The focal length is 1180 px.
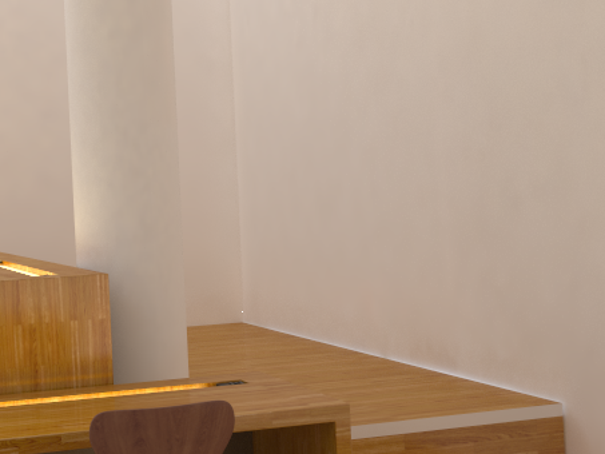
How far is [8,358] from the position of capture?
389 cm

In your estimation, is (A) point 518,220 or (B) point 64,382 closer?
(B) point 64,382

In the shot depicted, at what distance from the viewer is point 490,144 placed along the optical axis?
16.7 ft

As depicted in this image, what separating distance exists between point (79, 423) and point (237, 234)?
4785 mm

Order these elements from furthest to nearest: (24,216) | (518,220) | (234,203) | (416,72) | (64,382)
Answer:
1. (234,203)
2. (24,216)
3. (416,72)
4. (518,220)
5. (64,382)

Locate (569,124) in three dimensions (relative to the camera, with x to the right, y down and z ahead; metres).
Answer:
(1.00, -0.39, 4.57)

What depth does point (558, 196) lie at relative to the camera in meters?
4.66

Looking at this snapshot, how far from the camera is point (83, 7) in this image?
14.7 feet

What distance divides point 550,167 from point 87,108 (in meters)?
1.81

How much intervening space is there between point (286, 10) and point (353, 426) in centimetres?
342

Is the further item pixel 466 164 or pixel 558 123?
pixel 466 164

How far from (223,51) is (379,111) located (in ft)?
7.49

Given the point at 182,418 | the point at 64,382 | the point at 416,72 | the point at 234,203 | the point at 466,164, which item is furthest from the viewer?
the point at 234,203

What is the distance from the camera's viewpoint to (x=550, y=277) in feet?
15.5

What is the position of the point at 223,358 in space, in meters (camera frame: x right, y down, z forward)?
(-0.42, 0.70, 6.29)

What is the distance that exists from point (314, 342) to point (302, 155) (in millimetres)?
1093

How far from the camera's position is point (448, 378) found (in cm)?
538

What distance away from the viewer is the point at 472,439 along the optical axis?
454cm

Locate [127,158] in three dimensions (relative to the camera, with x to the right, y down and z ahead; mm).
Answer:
(-668, -263, 4482)

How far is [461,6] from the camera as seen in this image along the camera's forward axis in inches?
206

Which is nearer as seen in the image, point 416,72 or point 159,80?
point 159,80

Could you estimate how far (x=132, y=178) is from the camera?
449 centimetres

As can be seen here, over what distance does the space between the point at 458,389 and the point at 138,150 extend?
5.64 ft
